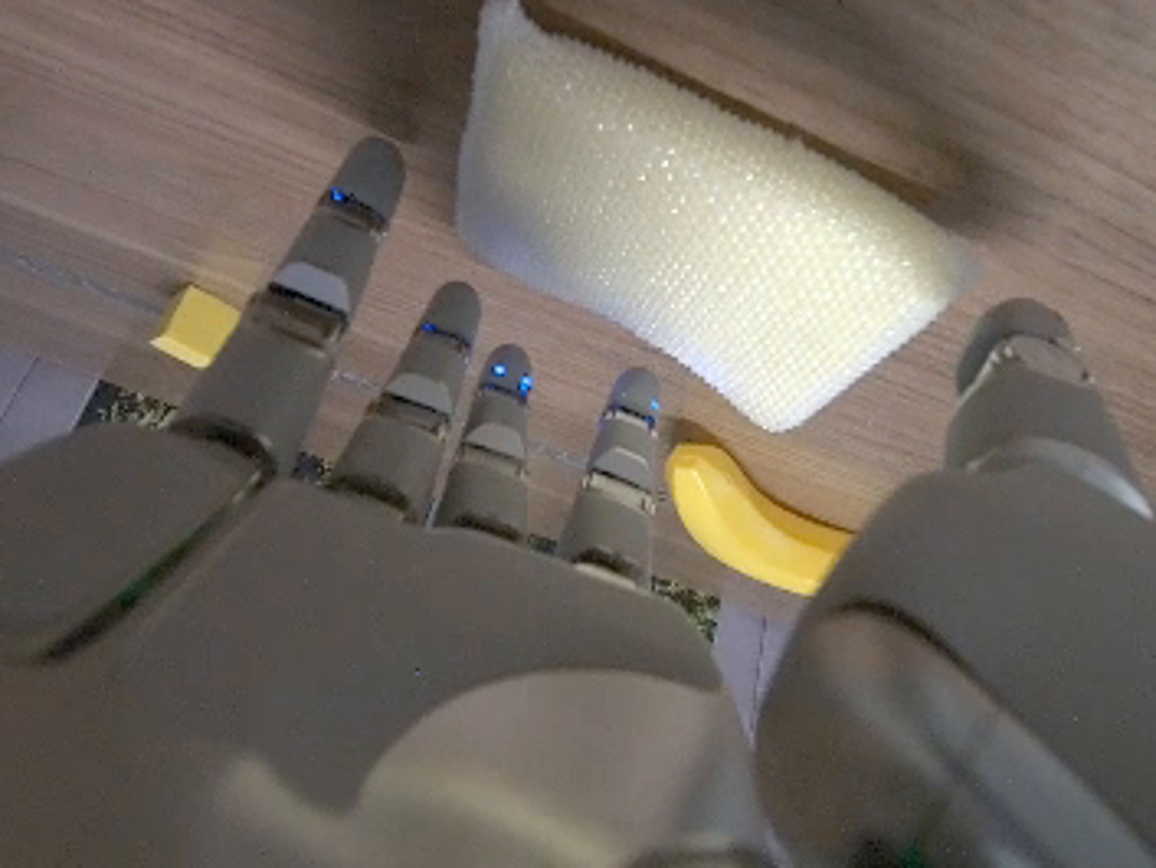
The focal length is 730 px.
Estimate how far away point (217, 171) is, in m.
0.230
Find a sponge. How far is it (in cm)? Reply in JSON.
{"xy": [699, 234], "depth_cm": 15.2}
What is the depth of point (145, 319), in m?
0.400
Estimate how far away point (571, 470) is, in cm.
42.0
